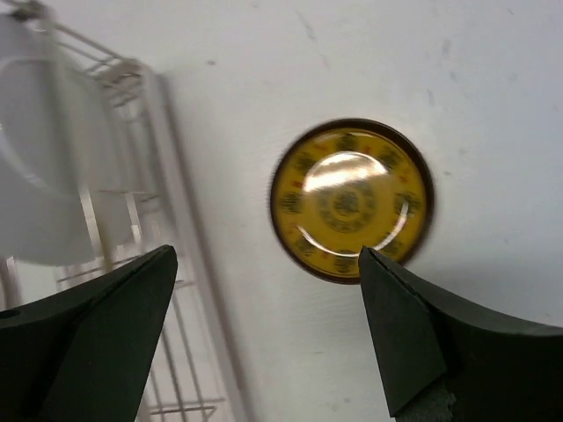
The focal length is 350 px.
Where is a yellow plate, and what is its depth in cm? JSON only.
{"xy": [353, 188], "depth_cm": 32.5}
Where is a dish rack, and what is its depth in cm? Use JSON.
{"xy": [192, 380], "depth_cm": 38.8}
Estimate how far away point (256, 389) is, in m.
0.368
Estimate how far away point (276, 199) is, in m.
0.342
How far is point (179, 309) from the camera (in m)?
0.388
